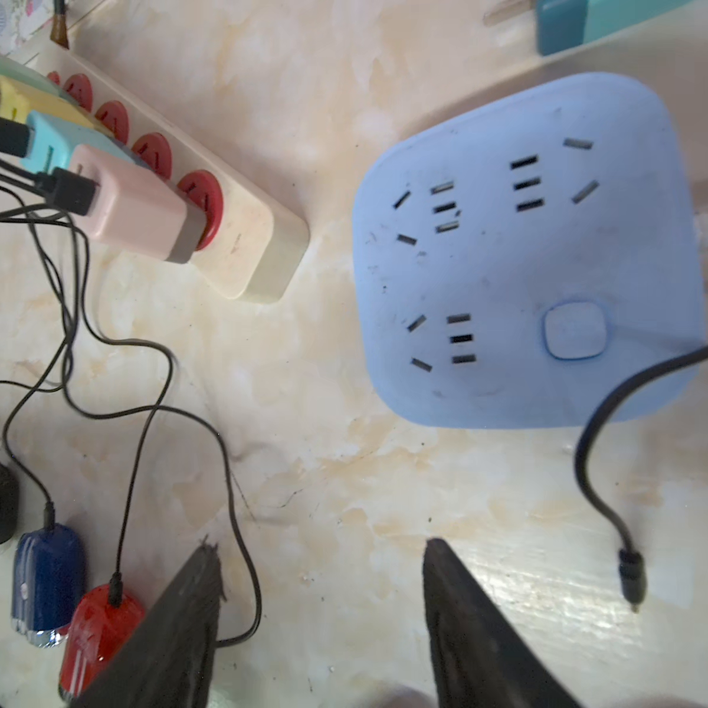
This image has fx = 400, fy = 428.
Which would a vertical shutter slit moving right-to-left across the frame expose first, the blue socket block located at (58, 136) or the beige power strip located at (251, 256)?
the beige power strip

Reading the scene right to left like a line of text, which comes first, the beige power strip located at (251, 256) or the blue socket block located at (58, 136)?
the beige power strip

